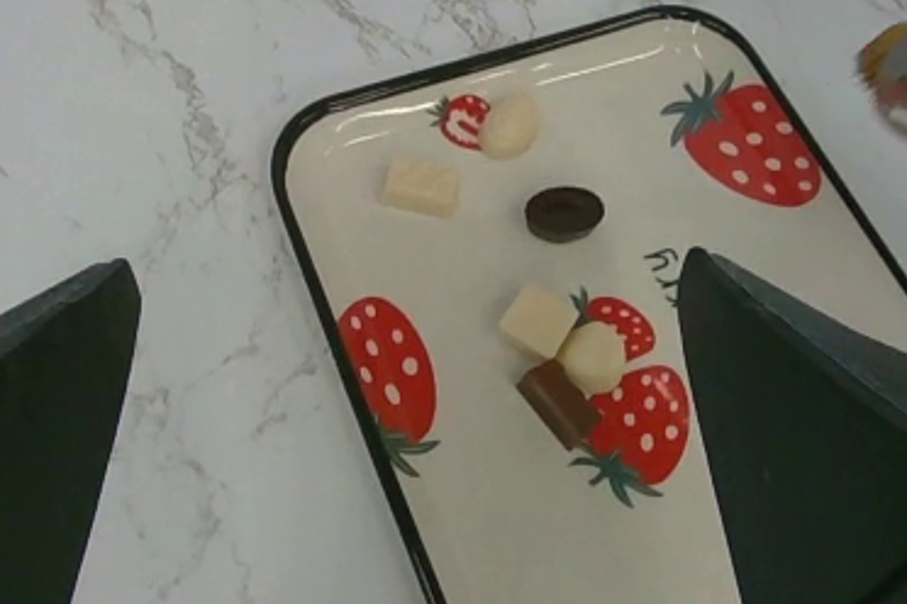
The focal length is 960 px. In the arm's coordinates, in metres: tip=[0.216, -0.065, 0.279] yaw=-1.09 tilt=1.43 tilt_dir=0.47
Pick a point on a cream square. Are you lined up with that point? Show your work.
Cream square: at (420, 188)
Going straight down, the gripper lands at: (342, 561)
Error right in the picture ≈ 0.030 m
Error up in the picture ≈ 0.161 m
Picture right, in the arm's axes = (cos(yaw), sin(yaw)) = (cos(-1.09), sin(-1.09)) = (0.462, -0.887)
Picture up, in the arm's axes = (-sin(yaw), cos(yaw)) = (0.887, 0.462)
Move = error right * picture right + error up * picture up = 0.030 * (0.462, -0.887) + 0.161 * (0.887, 0.462) = (0.157, 0.048) m
New position = tip + move = (0.216, -0.065) + (0.157, 0.048) = (0.373, -0.017) m
Length of the move = sqrt(0.157^2 + 0.048^2) = 0.164 m
Lined up (within 0.02 m)? 0.164 >= 0.02, so no
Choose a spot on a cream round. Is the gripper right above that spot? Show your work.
Cream round: at (510, 127)
Going straight down, the gripper lands at: (342, 561)
Error right in the picture ≈ 0.075 m
Error up in the picture ≈ 0.199 m
Picture right, in the arm's axes = (cos(yaw), sin(yaw)) = (cos(-1.09), sin(-1.09)) = (0.462, -0.887)
Picture up, in the arm's axes = (-sin(yaw), cos(yaw)) = (0.887, 0.462)
Move = error right * picture right + error up * picture up = 0.075 * (0.462, -0.887) + 0.199 * (0.887, 0.462) = (0.211, 0.025) m
New position = tip + move = (0.216, -0.065) + (0.211, 0.025) = (0.427, -0.040) m
Length of the move = sqrt(0.211^2 + 0.025^2) = 0.212 m
Lined up (within 0.02 m)? 0.212 >= 0.02, so no
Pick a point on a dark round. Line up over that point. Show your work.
Dark round: at (561, 213)
Going straight down, the gripper lands at: (342, 561)
Error right in the picture ≈ 0.096 m
Error up in the picture ≈ 0.150 m
Picture right, in the arm's axes = (cos(yaw), sin(yaw)) = (cos(-1.09), sin(-1.09)) = (0.462, -0.887)
Picture up, in the arm's axes = (-sin(yaw), cos(yaw)) = (0.887, 0.462)
Move = error right * picture right + error up * picture up = 0.096 * (0.462, -0.887) + 0.150 * (0.887, 0.462) = (0.177, -0.016) m
New position = tip + move = (0.216, -0.065) + (0.177, -0.016) = (0.393, -0.081) m
Length of the move = sqrt(0.177^2 + (-0.016)^2) = 0.178 m
Lined up to begin with (within 0.02 m)? 0.178 >= 0.02, so no
